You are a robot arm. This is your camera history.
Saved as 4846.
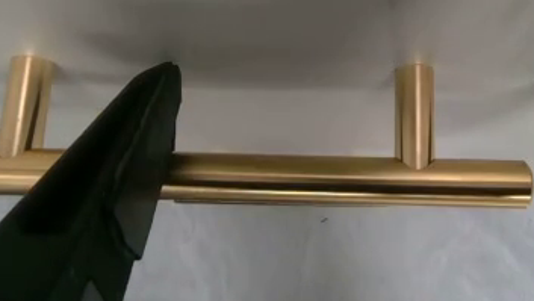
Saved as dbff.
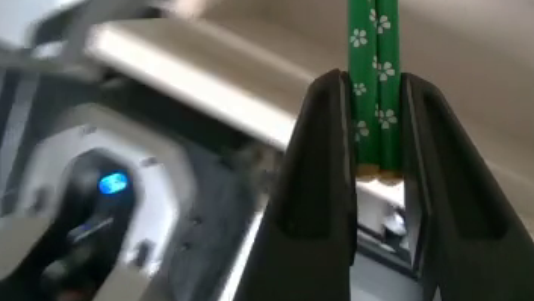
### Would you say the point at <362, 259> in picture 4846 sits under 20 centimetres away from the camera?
No

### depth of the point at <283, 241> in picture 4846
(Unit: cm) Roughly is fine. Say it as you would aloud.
Fifty centimetres

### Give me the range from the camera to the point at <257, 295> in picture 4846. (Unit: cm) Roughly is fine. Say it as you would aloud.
Fifty centimetres

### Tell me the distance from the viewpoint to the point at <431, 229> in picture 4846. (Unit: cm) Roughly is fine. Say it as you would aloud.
Forty-eight centimetres

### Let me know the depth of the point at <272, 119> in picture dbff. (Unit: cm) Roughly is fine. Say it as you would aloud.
Twenty-seven centimetres

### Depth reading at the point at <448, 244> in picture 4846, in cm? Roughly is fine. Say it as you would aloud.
Forty-eight centimetres

